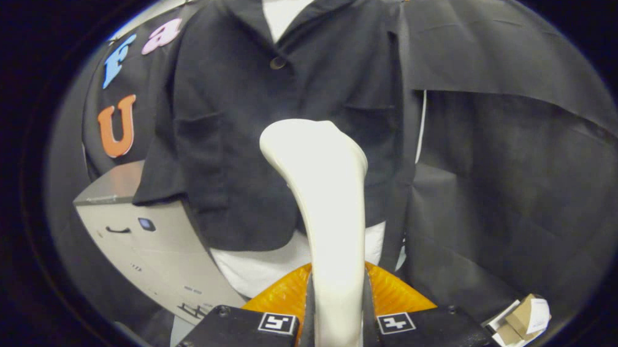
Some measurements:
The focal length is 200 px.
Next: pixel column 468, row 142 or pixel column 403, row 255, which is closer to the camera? Pixel column 468, row 142
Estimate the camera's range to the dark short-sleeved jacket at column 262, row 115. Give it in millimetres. 233 mm
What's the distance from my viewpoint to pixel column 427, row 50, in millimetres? 526 mm
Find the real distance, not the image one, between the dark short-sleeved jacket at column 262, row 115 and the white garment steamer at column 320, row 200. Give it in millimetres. 169 mm
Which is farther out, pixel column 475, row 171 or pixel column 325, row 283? Pixel column 475, row 171
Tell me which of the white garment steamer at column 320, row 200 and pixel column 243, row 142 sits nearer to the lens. The white garment steamer at column 320, row 200
